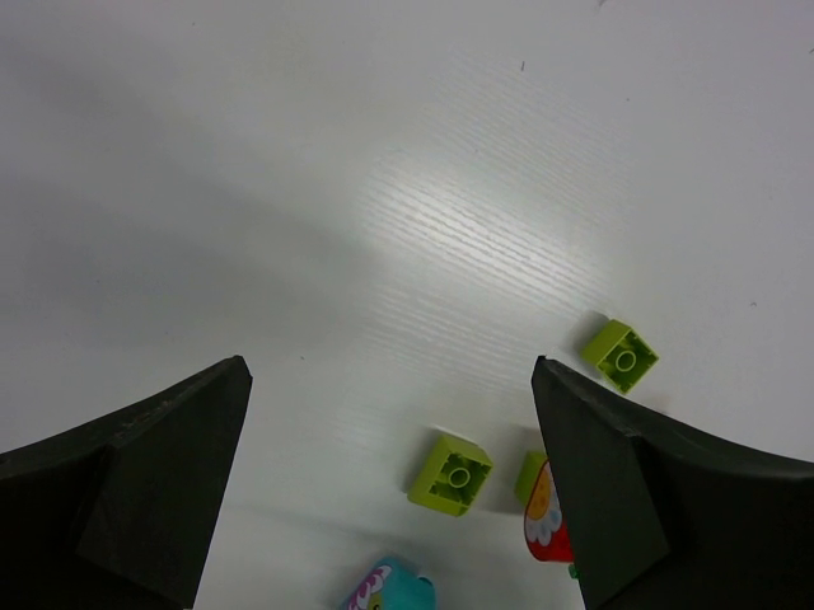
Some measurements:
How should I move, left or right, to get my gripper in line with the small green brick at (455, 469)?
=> right
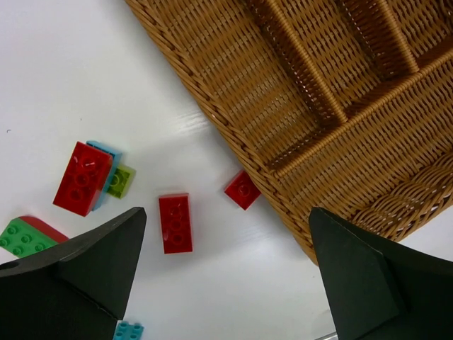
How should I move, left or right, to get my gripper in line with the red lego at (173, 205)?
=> left
